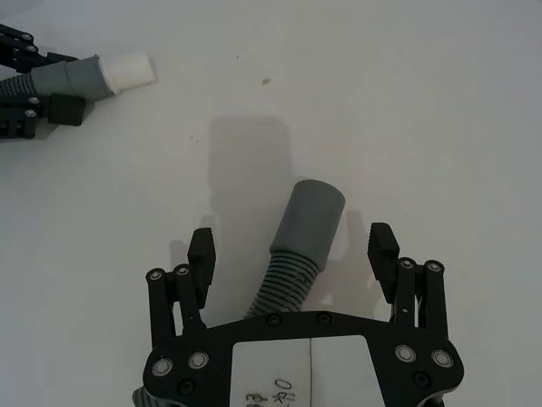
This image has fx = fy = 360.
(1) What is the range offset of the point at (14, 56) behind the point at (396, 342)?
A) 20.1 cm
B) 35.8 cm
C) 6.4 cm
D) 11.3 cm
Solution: D)
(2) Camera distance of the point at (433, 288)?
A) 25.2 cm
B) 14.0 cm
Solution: B)
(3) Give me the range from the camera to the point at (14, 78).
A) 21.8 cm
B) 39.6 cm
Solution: A)
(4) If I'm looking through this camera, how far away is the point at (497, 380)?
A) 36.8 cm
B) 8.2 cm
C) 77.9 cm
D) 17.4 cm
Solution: D)
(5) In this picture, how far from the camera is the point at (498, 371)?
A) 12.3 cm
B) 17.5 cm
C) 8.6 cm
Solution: B)
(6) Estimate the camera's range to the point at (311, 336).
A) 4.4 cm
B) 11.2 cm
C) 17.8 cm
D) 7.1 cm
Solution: B)
